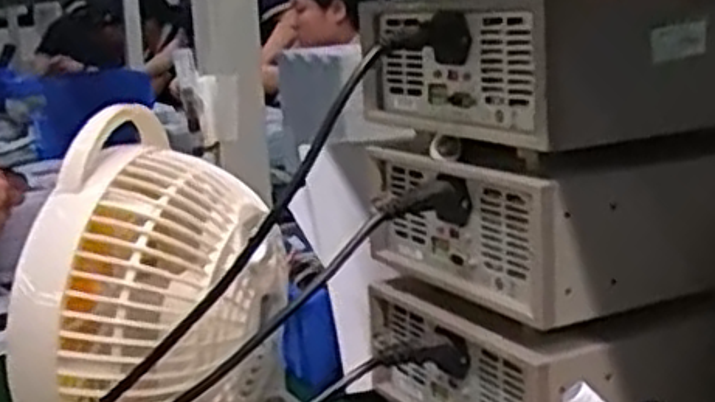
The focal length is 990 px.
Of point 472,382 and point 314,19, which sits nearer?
point 472,382

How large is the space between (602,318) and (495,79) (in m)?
0.159

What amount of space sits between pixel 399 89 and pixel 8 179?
1.673ft

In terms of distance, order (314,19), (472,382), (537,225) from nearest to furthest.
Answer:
(537,225) < (472,382) < (314,19)

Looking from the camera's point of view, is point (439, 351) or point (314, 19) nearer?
point (439, 351)

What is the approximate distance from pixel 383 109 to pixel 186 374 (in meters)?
0.235

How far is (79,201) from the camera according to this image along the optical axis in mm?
605

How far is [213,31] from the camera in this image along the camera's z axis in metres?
0.753

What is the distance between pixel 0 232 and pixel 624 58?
2.325 feet

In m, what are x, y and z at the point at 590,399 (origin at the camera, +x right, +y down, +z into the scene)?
(0.122, 0.104, 0.519)

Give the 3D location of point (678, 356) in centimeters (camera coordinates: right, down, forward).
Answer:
(19.9, 9.6, 61.4)

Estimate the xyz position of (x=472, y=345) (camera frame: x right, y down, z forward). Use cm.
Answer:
(7.4, 9.3, 64.4)

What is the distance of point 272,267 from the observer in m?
0.670

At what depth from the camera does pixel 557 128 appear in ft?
1.811

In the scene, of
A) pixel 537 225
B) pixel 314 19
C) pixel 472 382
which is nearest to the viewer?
pixel 537 225

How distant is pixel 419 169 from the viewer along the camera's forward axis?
0.679 metres

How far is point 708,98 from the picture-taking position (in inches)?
23.57

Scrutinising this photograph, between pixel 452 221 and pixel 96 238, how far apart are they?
224 mm

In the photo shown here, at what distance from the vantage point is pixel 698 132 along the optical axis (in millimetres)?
602

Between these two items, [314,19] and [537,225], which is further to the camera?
[314,19]

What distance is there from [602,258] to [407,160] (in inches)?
6.48

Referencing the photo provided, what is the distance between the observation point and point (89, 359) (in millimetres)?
580

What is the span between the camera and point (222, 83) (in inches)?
29.29
